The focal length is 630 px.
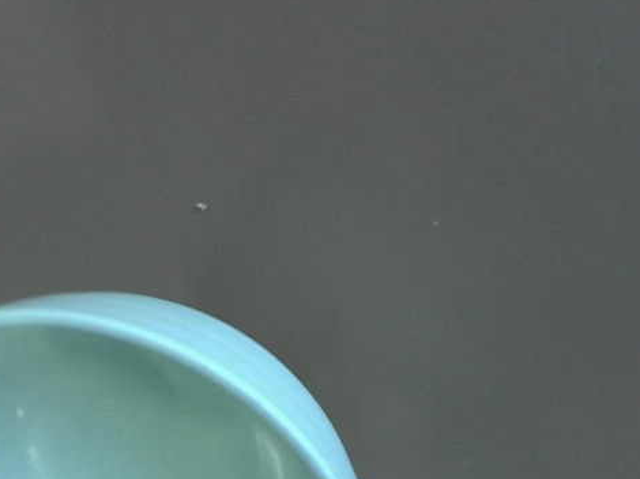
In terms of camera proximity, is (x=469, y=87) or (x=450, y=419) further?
(x=450, y=419)

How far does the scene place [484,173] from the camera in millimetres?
176

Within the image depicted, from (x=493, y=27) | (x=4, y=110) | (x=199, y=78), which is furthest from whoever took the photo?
(x=4, y=110)

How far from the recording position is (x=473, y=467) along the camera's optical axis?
0.195 metres

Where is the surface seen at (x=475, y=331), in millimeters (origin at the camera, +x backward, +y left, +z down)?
(-186, -46, 27)

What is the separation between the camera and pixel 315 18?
179 millimetres

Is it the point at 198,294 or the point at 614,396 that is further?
the point at 198,294

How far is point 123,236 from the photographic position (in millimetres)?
213

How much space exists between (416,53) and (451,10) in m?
0.014

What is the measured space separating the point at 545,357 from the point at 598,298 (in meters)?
0.022

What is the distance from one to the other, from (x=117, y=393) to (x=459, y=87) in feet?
0.421

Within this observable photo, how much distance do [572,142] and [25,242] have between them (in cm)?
18.5

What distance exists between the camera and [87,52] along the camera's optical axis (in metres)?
0.202

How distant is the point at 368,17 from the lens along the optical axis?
17.5 centimetres

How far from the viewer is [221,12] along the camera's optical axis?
0.612 feet

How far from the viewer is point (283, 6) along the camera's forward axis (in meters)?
0.181

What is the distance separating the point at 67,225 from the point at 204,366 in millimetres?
87

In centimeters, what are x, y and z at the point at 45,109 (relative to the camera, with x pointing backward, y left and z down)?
(-21.1, 9.3, -4.4)

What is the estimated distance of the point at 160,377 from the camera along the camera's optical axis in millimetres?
178

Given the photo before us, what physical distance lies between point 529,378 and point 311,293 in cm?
6.9

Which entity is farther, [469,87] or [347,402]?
[347,402]

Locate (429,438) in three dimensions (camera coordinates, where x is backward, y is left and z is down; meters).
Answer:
(-0.198, -0.034, 0.062)

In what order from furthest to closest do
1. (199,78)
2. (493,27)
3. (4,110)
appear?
1. (4,110)
2. (199,78)
3. (493,27)
